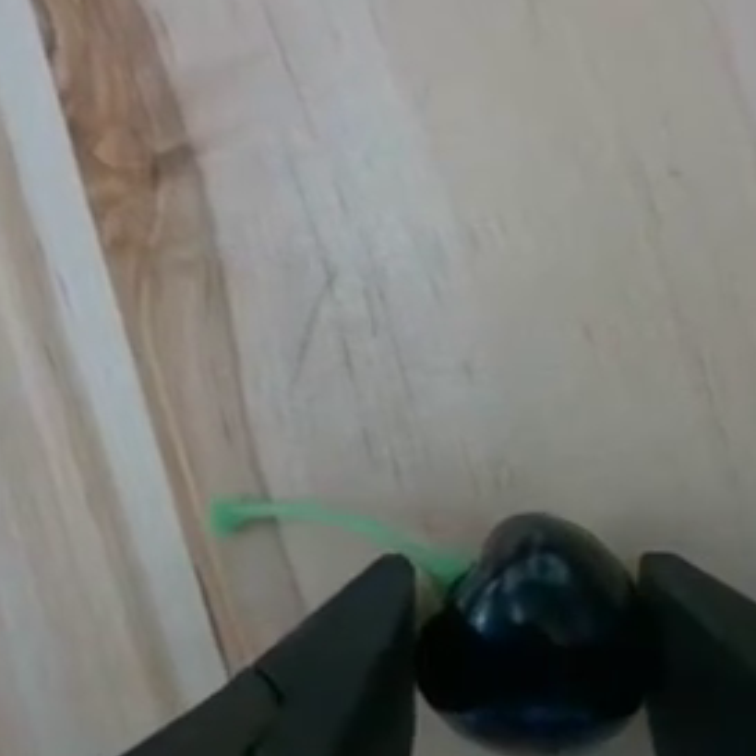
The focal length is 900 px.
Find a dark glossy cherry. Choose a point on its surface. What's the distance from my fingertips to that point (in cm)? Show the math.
Where the fingertips would meet: pixel (544, 602), depth: about 11.0 cm
Dark glossy cherry: pixel (538, 649), depth: about 9.2 cm
Forward = object depth - fingertip depth = 9.2 - 11.0 = -1.8 cm
Right of the fingertips: about -0.2 cm
Down from the fingertips: about 0.2 cm
Straight-line distance = sqrt(forward^2 + right^2 + down^2) = sqrt((-1.8)^2 + (-0.2)^2 + 0.2^2) = 1.8 cm
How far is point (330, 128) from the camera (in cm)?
12.1
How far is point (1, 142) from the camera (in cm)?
12.2
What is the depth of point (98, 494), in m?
0.117
